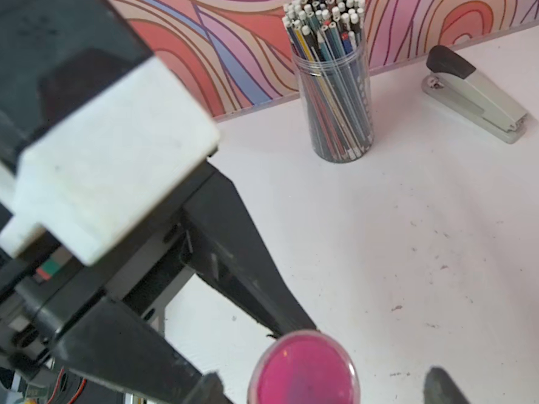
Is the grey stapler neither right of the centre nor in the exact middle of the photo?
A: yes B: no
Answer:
B
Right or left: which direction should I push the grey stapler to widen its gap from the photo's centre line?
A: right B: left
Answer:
A
